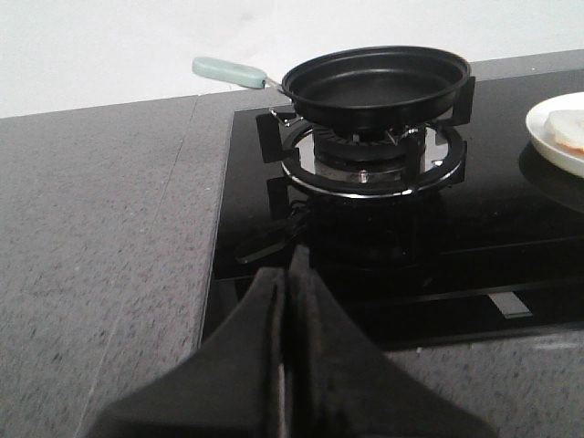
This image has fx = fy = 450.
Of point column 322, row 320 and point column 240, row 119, point column 322, row 320 is higher.
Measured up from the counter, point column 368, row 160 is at 2.5 cm.
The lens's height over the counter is 21.5 cm.
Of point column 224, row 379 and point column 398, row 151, point column 398, row 151 is lower.
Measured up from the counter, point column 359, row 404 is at 15.9 cm.
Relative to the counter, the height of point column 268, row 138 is 4.4 cm.
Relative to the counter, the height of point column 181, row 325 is 0.0 cm.
